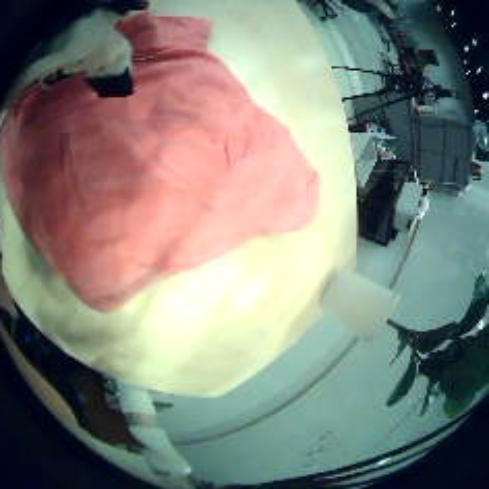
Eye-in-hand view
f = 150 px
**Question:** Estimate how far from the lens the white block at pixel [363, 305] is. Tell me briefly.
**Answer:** Looking through the camera, the white block at pixel [363, 305] is about 13.5 inches away.

